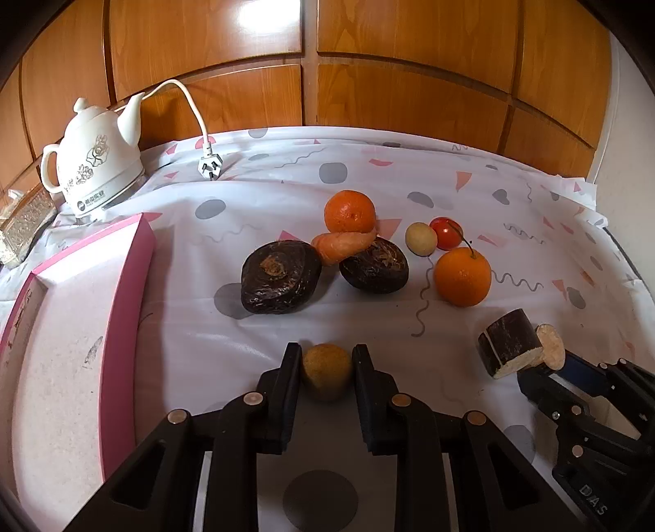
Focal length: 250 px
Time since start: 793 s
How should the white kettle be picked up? By its handle, keeping it upright
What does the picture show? Black gripper jaws reach over a patterned tablecloth with fruit and vegetables, a pink-edged tray and a white kettle.
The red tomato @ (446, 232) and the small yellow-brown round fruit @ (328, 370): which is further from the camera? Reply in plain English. Of the red tomato @ (446, 232) and the small yellow-brown round fruit @ (328, 370), the more distant from the viewpoint is the red tomato.
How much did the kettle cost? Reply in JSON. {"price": null, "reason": "can't tell from the photo"}
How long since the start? 793 s
